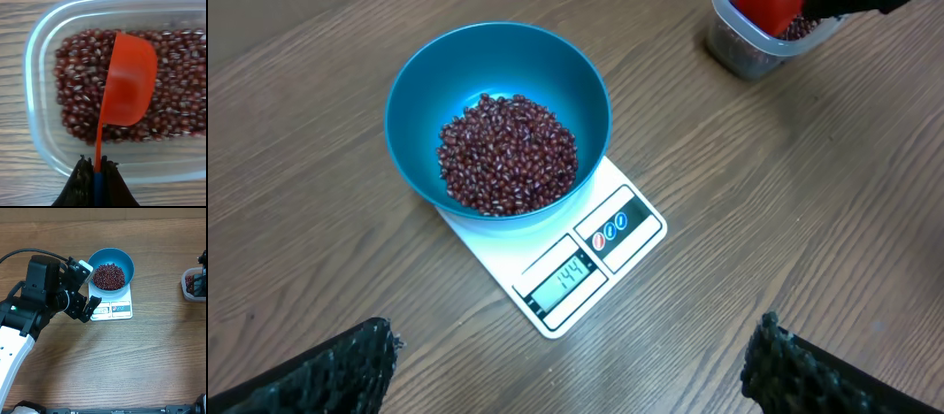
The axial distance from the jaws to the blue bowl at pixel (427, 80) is 24.8 cm.
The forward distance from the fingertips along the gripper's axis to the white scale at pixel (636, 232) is 23.1 cm.
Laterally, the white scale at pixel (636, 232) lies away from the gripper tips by 5.4 cm to the right.
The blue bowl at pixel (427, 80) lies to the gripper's left.
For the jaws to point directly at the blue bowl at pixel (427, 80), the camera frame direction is up.
